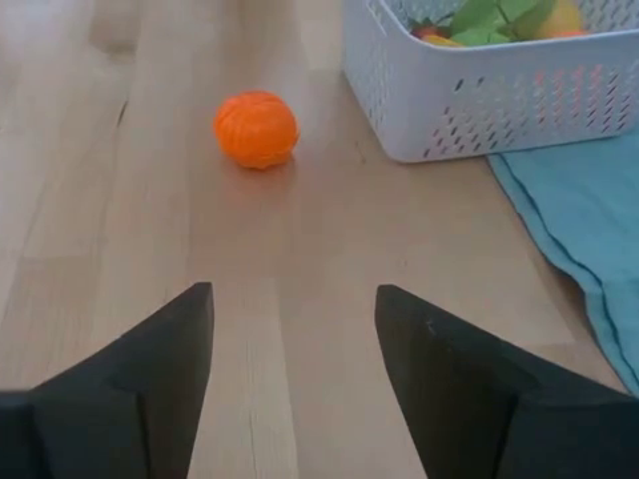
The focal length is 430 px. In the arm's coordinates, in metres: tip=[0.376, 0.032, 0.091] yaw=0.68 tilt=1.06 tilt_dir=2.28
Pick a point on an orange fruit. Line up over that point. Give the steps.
Orange fruit: at (256, 131)
Where the gripper would land: (289, 429)
Offset right in the picture ≈ -0.015 m
Offset up in the picture ≈ 0.158 m
Picture right, in the arm's axes = (cos(yaw), sin(yaw)) = (cos(0.68), sin(0.68)) = (0.778, 0.629)
Picture up, in the arm's axes = (-sin(yaw), cos(yaw)) = (-0.629, 0.778)
Move = offset right × picture right + offset up × picture up = -0.015 × (0.778, 0.629) + 0.158 × (-0.629, 0.778) = (-0.111, 0.113) m
New position = tip + move = (0.376, 0.032) + (-0.111, 0.113) = (0.265, 0.145) m
Length of the move = √((-0.111)² + 0.113²) = 0.158 m
Lined up before moving (within 0.02 m)? 0.158 ≥ 0.02, so no
